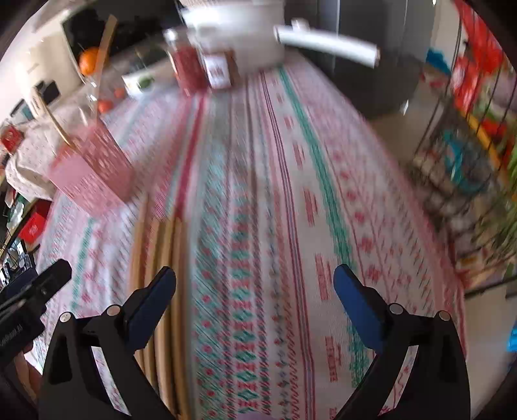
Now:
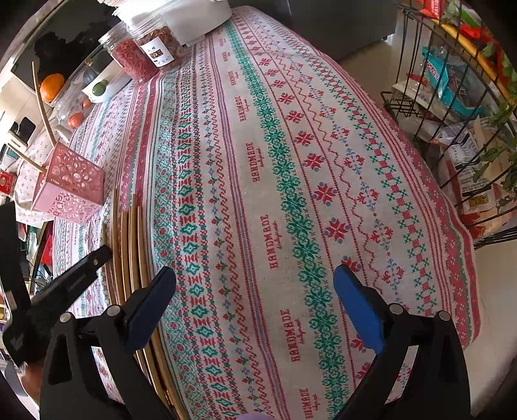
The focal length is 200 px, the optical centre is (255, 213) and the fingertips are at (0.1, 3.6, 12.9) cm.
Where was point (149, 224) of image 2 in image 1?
[190, 241]
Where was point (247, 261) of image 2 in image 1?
[300, 293]
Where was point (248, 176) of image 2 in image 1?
[304, 219]
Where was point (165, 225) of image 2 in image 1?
[212, 246]
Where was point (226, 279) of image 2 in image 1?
[280, 308]
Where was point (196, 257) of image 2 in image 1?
[246, 284]
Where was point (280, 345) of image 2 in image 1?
[322, 367]
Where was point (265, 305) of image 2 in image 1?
[312, 332]
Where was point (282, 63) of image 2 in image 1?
[333, 121]
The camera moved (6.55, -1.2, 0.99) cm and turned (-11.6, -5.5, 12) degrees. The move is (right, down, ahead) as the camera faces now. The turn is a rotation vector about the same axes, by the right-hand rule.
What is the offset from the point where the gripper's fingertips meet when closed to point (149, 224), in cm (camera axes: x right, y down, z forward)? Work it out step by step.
Match in image 1: (190, 241)
Lens distortion: too large to triangulate
Depth: about 18.0 cm
Right of the camera: about -10.7 cm
Down from the camera: about 1.2 cm
From the fingertips = (right, down, depth) - fingertips = (-10.7, 1.2, 18.0) - (0.1, 3.6, 12.9) = (-10.8, -2.4, 5.1) cm
Between the fingers? no
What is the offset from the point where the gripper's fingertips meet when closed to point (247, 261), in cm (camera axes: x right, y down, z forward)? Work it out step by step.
Match in image 1: (300, 293)
Lens distortion: small
With the camera's turn undone = (300, 293) rotated by (11.6, 5.5, -12) degrees = (329, 238)
Shift in x = 329 - 247 = 82 px
Pixels from centre = 329 - 255 = 74 px
Depth = (focal length * move right - pixels from centre * move ahead) / shift = (200 * 6.55 - 74 * 0.99) / 82 = (1310 - 73.26) / 82 = 1236.74 / 82 = 15.1 cm
Right of the camera = (x - centre x) * depth / focal length = (247 - 255) * 15.1 / 200 = -0.6 cm
Down from the camera = (y - centre y) * depth / focal length = (261 - 213) * 15.1 / 200 = 3.6 cm
From the fingertips = (right, down, depth) - fingertips = (-0.6, 3.6, 15.1) - (0.1, 3.6, 12.9) = (-0.7, 0.0, 2.2) cm
Between the fingers? no
